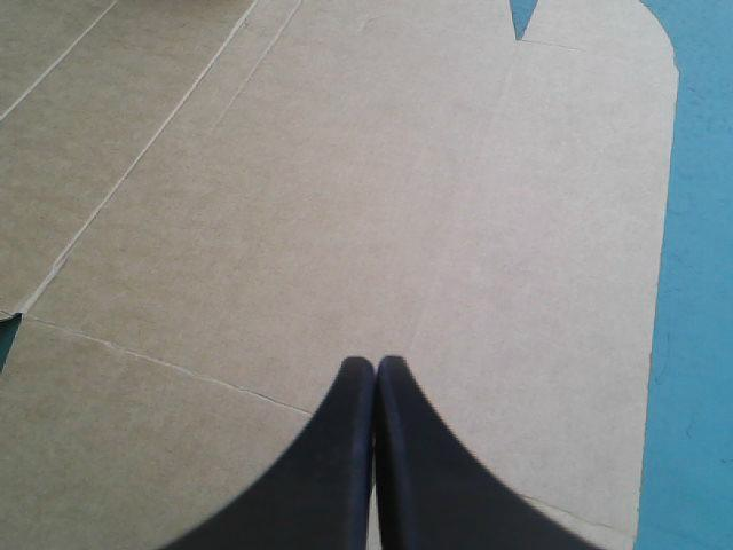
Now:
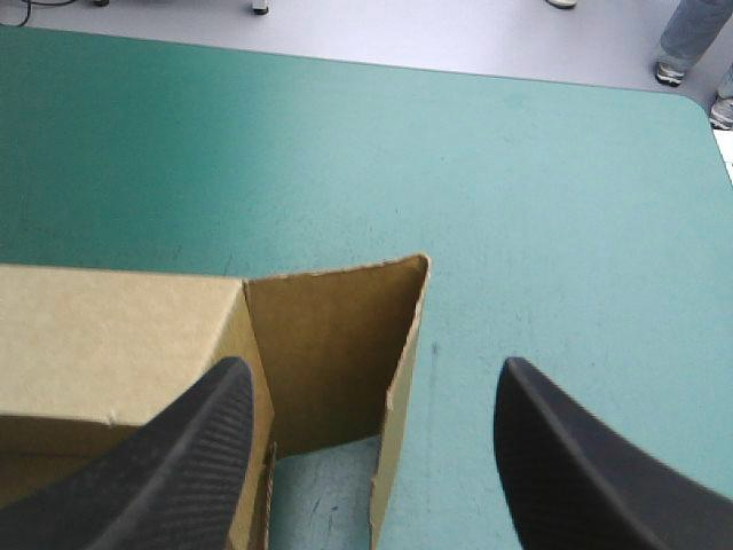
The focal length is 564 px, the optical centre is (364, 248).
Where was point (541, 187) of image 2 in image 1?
out of view
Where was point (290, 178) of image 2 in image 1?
out of view
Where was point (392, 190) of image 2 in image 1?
out of view
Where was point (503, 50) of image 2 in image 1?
out of view
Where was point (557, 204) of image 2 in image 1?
out of view
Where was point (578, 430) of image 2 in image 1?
on the gripper
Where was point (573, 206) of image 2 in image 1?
out of view
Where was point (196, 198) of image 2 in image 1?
out of view
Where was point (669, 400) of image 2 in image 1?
out of view
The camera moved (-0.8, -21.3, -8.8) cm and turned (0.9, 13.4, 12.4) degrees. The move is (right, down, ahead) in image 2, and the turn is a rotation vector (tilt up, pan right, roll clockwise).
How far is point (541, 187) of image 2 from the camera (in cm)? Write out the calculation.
In image 1: out of view, so can't triangulate
Estimated depth ≈ 57.9 cm
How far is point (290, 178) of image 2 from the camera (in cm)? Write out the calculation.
In image 1: out of view, so can't triangulate
Estimated depth ≈ 56.9 cm
